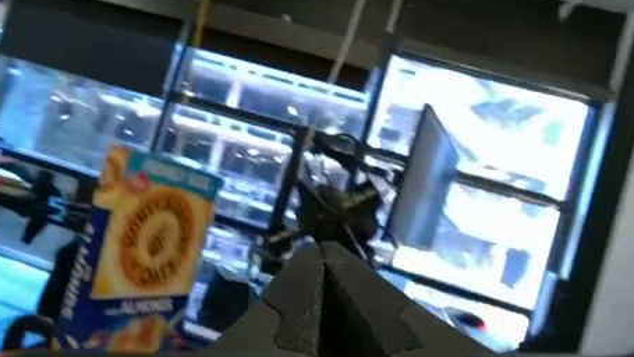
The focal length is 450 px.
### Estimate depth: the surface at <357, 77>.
~384 centimetres

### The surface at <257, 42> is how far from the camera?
~382 centimetres

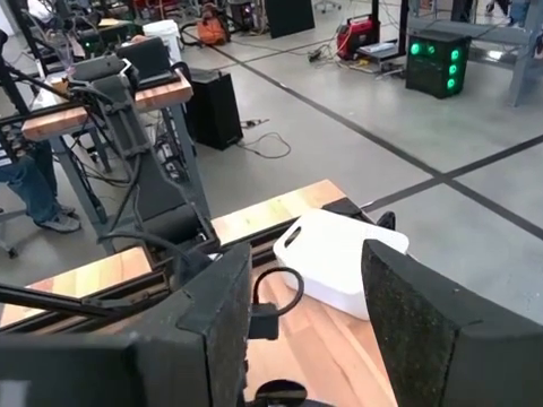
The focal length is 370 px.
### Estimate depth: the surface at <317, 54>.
~483 centimetres

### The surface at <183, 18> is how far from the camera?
~593 centimetres

